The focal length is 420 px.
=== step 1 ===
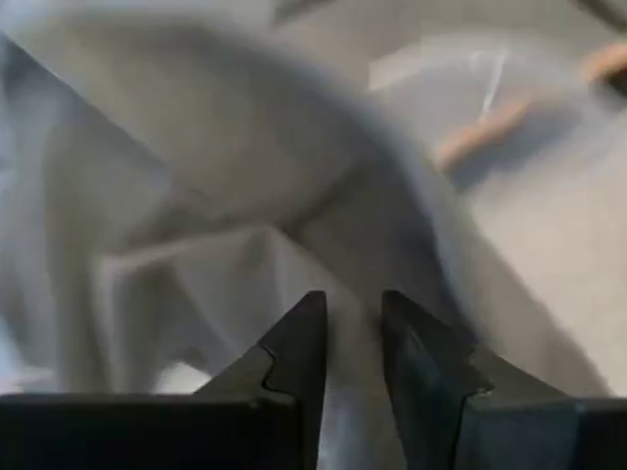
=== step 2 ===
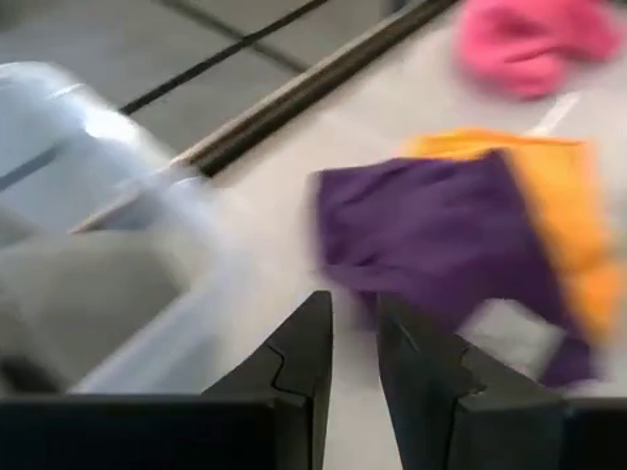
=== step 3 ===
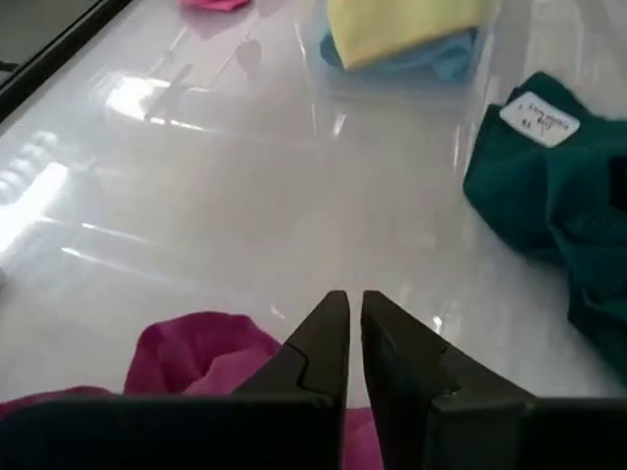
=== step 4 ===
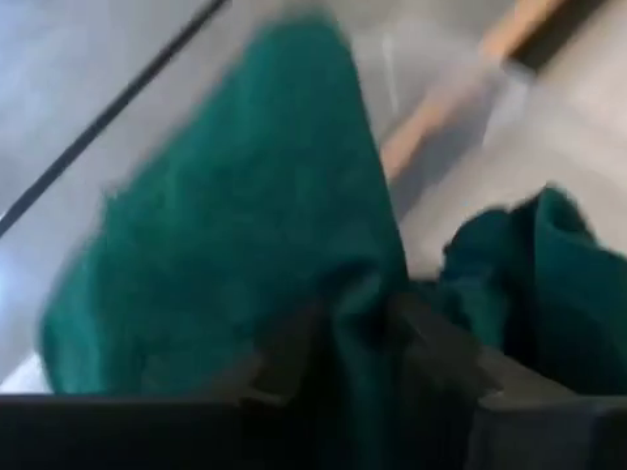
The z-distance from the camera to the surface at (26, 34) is 182.9 cm.
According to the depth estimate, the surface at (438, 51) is 28.7 cm from the camera.
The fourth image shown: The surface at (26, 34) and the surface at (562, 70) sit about 222.6 cm from each other.
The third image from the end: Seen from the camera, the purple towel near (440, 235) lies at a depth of 22.1 cm.
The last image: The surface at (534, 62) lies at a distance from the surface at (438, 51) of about 6.2 cm.
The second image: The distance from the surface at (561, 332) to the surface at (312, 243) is 17.7 cm.
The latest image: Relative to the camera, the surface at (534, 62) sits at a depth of 27.0 cm.
